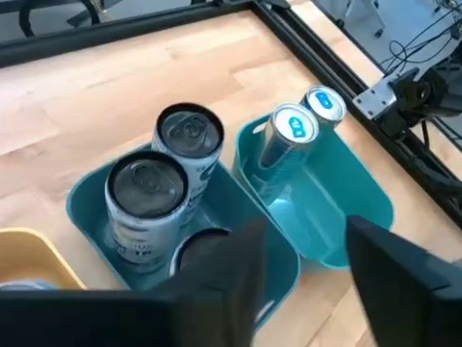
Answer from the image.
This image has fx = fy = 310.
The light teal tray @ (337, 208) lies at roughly 0.463 m from the camera.
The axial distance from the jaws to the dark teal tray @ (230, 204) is 0.220 m.
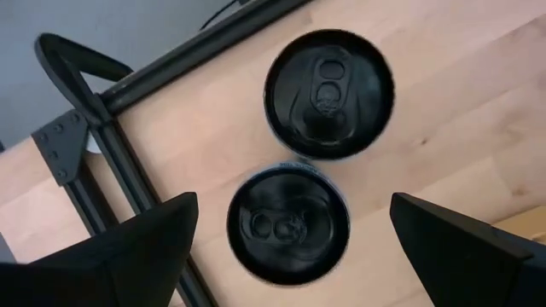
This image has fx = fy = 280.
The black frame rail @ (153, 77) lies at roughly 0.263 m from the camera.
